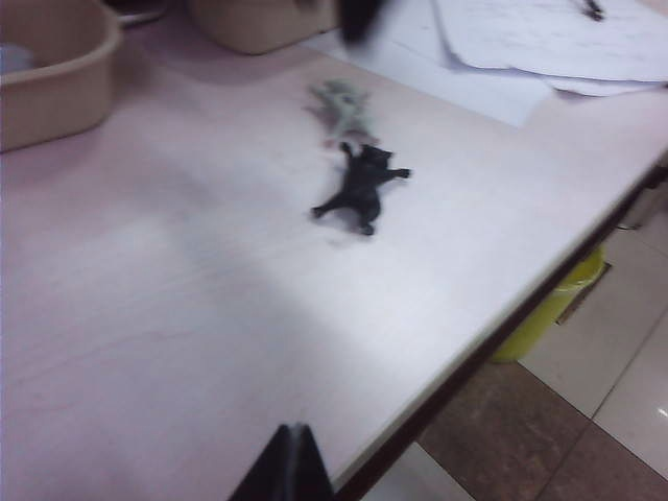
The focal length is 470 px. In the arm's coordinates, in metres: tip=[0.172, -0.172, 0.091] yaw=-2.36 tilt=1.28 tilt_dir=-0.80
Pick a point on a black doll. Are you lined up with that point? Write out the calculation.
Black doll: at (367, 172)
Spot straight below the gripper: below the image
Error right in the image ≈ 0.024 m
Error up in the image ≈ 0.168 m
Image right, in the arm's axes = (cos(yaw), sin(yaw)) = (cos(-2.36), sin(-2.36)) = (-0.710, -0.704)
Image up, in the arm's axes = (-sin(yaw), cos(yaw)) = (0.704, -0.710)
Move = error right × image right + error up × image up = 0.024 × (-0.710, -0.704) + 0.168 × (0.704, -0.710) = (0.101, -0.136) m
Goal = tip + move = (0.172, -0.172) + (0.101, -0.136) = (0.273, -0.308) m
Distance to move = √(0.101² + (-0.136)²) = 0.169 m
Lined up (within 0.02 m)? 0.169 ≥ 0.02, so no
